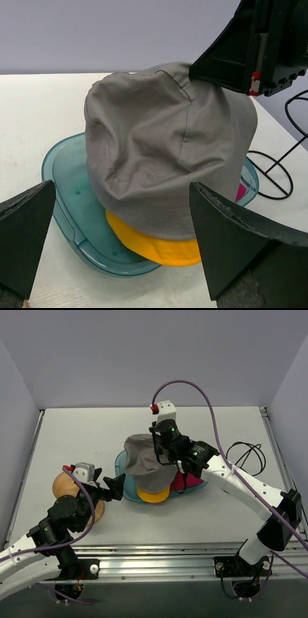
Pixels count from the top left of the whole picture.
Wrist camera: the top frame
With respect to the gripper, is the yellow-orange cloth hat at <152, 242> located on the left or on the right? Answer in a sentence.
For the yellow-orange cloth hat at <152, 242>, it's right.

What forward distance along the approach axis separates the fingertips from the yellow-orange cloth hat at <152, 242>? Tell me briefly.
0.032 m ahead.

